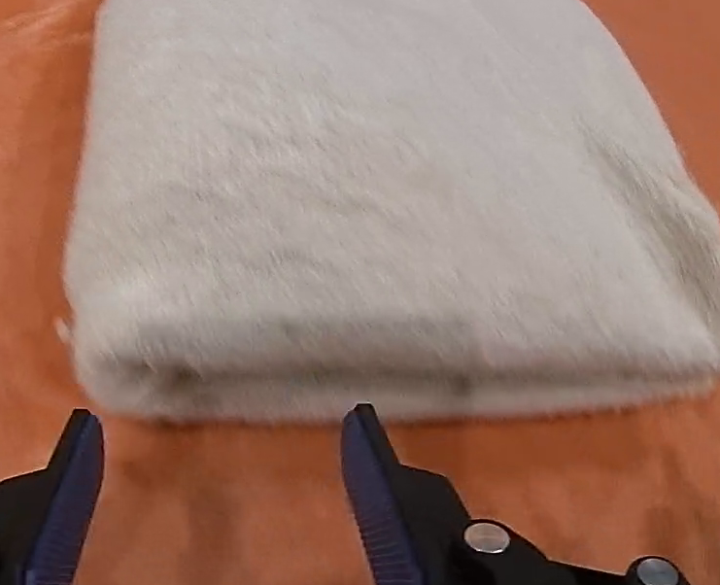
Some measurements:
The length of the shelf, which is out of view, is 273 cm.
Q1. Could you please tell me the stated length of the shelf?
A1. The stated length of the shelf is 273 cm.

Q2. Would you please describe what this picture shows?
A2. A folded, fuzzy, pale grey or off-white fabric item lies on an orange-brown surface, with two dark gripper fingers at the bottom of the view.

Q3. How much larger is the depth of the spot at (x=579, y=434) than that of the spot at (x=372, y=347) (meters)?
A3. 0.057

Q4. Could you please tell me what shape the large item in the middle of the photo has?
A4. It is roughly rectangular, with rounded corners.

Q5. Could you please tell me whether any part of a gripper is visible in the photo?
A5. Yes, it is.

